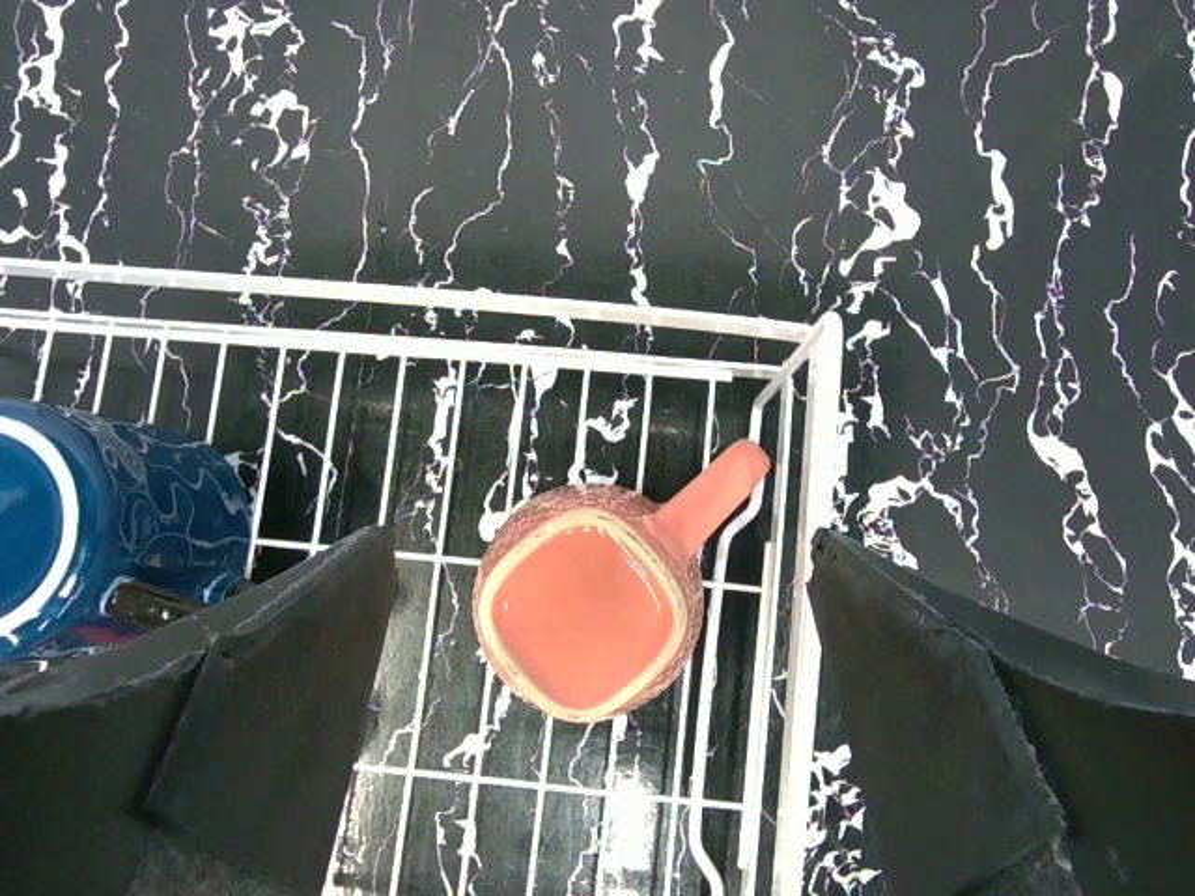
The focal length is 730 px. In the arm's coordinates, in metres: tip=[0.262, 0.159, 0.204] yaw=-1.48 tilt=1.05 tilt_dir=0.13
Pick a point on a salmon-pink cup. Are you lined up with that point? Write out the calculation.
Salmon-pink cup: at (587, 592)
Spot straight below the gripper: (608, 559)
Error right in the picture ≈ -0.005 m
Error up in the picture ≈ -0.009 m
Picture right, in the arm's axes = (cos(yaw), sin(yaw)) = (cos(-1.48), sin(-1.48)) = (0.091, -0.996)
Picture up, in the arm's axes = (-sin(yaw), cos(yaw)) = (0.996, 0.091)
Move = error right × picture right + error up × picture up = -0.005 × (0.091, -0.996) + (-0.009) × (0.996, 0.091) = (-0.009, 0.004) m
Target = tip + move = (0.262, 0.159) + (-0.009, 0.004) = (0.253, 0.163) m
Length of the move = √((-0.009)² + 0.004²) = 0.010 m
Lined up (within 0.02 m)? 0.010 < 0.02, so yes
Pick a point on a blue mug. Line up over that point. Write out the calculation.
Blue mug: at (122, 514)
Spot straight below the gripper: (608, 559)
Error right in the picture ≈ -0.154 m
Error up in the picture ≈ 0.016 m
Picture right, in the arm's axes = (cos(yaw), sin(yaw)) = (cos(-1.48), sin(-1.48)) = (0.091, -0.996)
Picture up, in the arm's axes = (-sin(yaw), cos(yaw)) = (0.996, 0.091)
Move = error right × picture right + error up × picture up = -0.154 × (0.091, -0.996) + 0.016 × (0.996, 0.091) = (0.002, 0.155) m
Target = tip + move = (0.262, 0.159) + (0.002, 0.155) = (0.264, 0.314) m
Length of the move = √(0.002² + 0.155²) = 0.155 m
Lined up before the move (within 0.02 m)? 0.155 ≥ 0.02, so no
